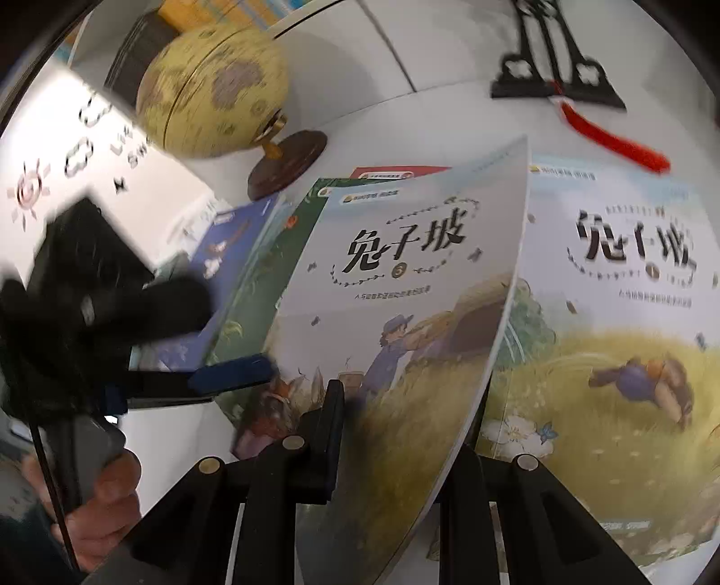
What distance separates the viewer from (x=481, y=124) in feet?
0.633

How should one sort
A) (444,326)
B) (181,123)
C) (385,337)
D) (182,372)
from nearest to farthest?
(444,326)
(385,337)
(182,372)
(181,123)

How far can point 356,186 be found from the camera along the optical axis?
0.216 metres

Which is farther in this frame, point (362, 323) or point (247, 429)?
point (247, 429)

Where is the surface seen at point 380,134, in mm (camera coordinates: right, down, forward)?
(19, -207, 260)

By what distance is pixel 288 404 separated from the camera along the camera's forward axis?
6.11 inches

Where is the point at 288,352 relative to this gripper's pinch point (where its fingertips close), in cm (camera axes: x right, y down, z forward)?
(-4.9, -1.5, 4.3)

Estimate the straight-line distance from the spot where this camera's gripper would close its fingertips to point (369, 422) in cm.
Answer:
2.3

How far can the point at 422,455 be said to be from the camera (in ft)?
0.255

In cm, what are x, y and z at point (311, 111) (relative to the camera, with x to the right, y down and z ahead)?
(-8.1, -32.3, 33.7)

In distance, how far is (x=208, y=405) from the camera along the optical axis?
0.691ft

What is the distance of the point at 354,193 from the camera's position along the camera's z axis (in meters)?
0.211

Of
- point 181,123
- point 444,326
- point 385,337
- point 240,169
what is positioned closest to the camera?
point 444,326

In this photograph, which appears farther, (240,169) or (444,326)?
(240,169)

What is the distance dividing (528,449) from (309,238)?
0.203 metres

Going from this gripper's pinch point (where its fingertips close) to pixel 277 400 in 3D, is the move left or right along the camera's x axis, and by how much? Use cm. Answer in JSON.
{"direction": "left", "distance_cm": 5.5}

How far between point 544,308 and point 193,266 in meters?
0.396

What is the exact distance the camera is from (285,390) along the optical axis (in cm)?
16.1

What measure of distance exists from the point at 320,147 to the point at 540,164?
267mm

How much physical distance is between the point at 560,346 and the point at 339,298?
0.404 feet

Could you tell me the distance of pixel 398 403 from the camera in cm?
10.2

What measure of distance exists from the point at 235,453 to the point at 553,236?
0.814 feet

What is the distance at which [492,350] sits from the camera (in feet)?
0.275

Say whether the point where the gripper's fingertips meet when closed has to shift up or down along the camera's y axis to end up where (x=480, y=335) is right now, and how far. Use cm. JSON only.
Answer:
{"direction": "up", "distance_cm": 3.1}

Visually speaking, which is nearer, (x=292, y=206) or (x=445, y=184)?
(x=445, y=184)

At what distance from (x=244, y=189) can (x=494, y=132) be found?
37.8cm

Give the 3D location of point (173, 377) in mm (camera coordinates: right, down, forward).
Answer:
(-123, 38, 146)
